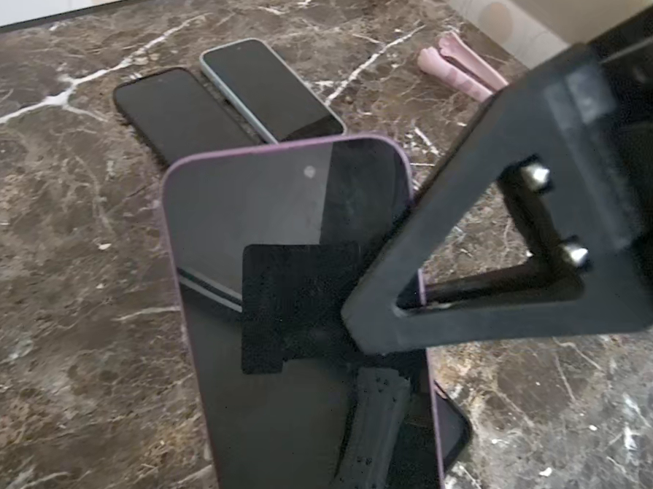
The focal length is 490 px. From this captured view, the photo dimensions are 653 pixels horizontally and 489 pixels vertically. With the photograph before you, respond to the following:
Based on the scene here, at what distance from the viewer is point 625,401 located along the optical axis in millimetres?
369

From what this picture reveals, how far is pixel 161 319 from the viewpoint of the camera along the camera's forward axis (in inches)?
13.65

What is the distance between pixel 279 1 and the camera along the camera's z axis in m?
0.59

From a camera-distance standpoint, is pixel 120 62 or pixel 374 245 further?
pixel 120 62

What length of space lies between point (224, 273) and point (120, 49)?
0.42 metres

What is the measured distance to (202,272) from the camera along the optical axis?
0.14 m

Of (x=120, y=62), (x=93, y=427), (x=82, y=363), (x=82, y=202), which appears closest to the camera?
(x=93, y=427)

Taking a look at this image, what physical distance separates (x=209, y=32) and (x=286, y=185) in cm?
44.8

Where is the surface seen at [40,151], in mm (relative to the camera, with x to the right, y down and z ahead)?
(-217, -67, 408)

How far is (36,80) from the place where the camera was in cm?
44.9

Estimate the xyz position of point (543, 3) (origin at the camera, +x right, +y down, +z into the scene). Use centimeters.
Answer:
(6.1, -6.3, 13.1)

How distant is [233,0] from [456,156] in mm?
523

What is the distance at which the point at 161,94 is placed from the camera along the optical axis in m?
0.45

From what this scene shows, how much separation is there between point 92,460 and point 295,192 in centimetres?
23.4

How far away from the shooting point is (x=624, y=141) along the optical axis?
10.4cm

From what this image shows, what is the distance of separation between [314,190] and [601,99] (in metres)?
0.08

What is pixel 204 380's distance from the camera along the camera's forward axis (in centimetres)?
14.9

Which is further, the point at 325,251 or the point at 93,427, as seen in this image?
the point at 93,427

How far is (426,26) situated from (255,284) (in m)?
0.57

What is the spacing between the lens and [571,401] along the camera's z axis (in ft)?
1.18

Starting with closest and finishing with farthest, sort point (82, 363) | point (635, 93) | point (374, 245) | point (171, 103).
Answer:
point (635, 93), point (374, 245), point (82, 363), point (171, 103)

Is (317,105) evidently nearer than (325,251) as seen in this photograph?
No

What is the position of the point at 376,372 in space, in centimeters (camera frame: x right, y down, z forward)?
(1.5, 3.5, 14.4)
